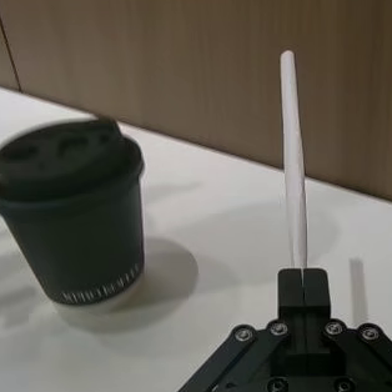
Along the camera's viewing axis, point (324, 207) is 38.7 centimeters out.
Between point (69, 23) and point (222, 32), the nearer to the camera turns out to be point (222, 32).
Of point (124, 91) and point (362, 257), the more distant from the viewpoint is point (124, 91).
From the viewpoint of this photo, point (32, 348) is 32.9 centimeters away.
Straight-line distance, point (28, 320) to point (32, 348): 2.5 centimeters.
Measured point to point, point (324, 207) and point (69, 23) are 35.3 centimeters apart.
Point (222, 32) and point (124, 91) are 16.9 centimeters apart.
